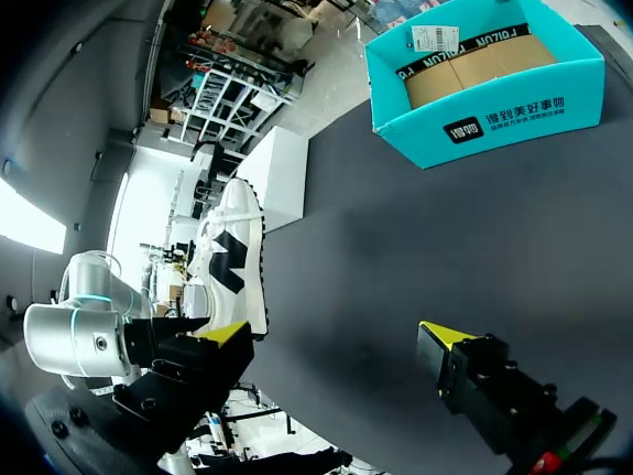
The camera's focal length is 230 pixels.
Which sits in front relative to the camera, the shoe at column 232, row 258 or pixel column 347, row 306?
the shoe at column 232, row 258
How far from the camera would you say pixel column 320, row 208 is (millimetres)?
about 664 millimetres
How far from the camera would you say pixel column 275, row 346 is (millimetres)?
about 752 millimetres
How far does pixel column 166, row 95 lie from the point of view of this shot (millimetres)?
about 2489 millimetres
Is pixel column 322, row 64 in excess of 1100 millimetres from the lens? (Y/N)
Y
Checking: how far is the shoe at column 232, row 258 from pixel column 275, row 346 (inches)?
about 21.3 inches
